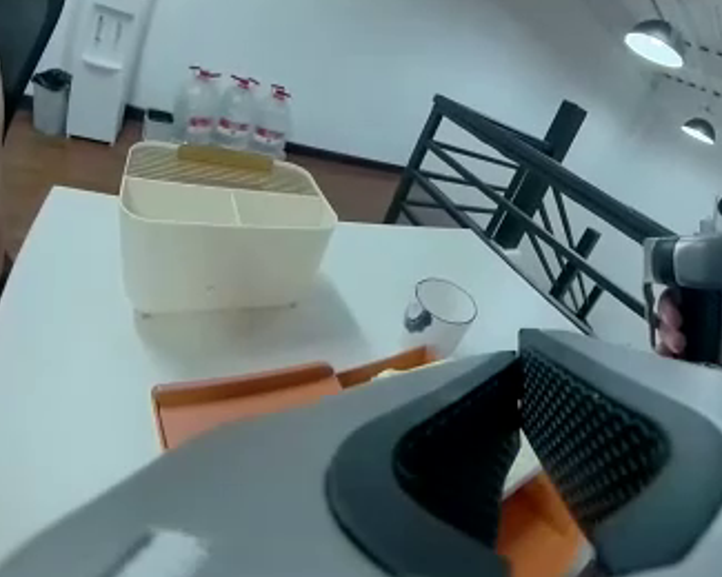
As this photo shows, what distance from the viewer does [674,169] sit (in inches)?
113.40

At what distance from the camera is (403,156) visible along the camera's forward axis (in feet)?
10.089

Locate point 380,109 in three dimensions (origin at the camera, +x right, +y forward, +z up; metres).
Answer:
(0.091, 2.726, 1.537)

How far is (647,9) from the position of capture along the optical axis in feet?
6.193

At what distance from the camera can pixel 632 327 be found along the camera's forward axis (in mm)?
2429

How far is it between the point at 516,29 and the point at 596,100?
5.772 feet

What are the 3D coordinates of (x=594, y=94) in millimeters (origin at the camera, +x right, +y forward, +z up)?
(2892, 3070, 2441)

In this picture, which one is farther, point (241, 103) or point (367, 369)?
point (241, 103)

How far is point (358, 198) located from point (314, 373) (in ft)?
8.429

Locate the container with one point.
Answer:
(225,225)

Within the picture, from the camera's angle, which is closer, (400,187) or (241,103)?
(400,187)

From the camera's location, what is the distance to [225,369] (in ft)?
1.206

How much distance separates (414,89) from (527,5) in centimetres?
156.3

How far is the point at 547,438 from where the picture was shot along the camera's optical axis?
9.2cm

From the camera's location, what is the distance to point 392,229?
70.3 cm

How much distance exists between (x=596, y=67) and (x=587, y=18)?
0.688 m

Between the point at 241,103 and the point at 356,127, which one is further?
the point at 356,127

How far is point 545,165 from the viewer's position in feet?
3.199
